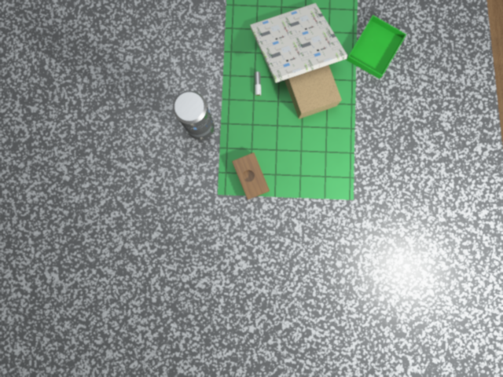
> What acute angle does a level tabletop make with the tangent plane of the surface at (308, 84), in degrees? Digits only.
0
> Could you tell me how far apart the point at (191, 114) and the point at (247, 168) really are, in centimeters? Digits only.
16.0
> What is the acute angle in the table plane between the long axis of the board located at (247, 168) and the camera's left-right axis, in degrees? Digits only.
68
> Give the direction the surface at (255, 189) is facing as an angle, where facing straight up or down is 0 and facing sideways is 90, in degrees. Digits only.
0
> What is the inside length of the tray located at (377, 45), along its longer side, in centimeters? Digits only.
9.1
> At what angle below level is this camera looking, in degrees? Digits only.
86
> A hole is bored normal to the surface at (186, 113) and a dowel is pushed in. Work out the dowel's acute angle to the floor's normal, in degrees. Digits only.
0
